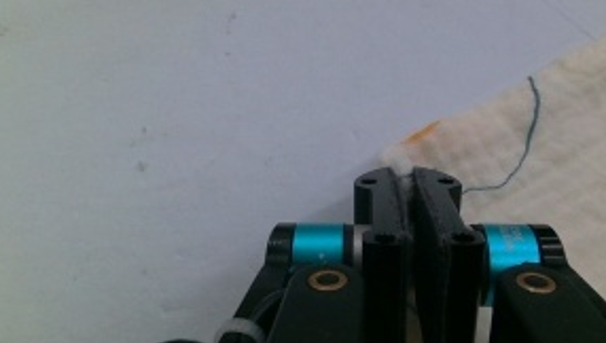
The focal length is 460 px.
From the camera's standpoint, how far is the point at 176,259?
11.2 cm

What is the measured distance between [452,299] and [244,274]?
5.3 centimetres

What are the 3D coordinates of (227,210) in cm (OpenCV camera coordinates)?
(-1.9, 1.0, 11.9)

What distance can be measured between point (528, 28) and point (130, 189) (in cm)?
13.7

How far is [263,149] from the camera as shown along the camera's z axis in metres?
0.13

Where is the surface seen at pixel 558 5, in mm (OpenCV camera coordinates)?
(93, -61, 160)

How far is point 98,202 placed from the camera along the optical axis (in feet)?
0.40

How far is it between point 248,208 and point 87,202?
4.0 centimetres

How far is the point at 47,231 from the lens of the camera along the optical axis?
0.388 ft

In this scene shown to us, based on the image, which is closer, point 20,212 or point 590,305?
point 590,305

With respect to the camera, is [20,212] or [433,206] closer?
[433,206]

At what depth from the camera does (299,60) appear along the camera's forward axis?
0.485ft

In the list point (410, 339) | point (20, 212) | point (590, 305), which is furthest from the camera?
point (20, 212)

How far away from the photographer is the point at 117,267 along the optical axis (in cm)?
11.2

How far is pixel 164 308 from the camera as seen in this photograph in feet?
0.35

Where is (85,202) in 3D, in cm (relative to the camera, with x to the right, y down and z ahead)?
(-5.4, 0.8, 12.2)

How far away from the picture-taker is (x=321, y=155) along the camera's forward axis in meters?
0.13

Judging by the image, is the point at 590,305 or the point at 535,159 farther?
the point at 535,159

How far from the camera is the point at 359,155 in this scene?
0.415 ft

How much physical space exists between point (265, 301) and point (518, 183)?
8.0cm

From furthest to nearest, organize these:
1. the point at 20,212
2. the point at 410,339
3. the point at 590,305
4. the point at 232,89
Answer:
the point at 232,89 → the point at 20,212 → the point at 410,339 → the point at 590,305

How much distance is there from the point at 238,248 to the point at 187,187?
0.02m
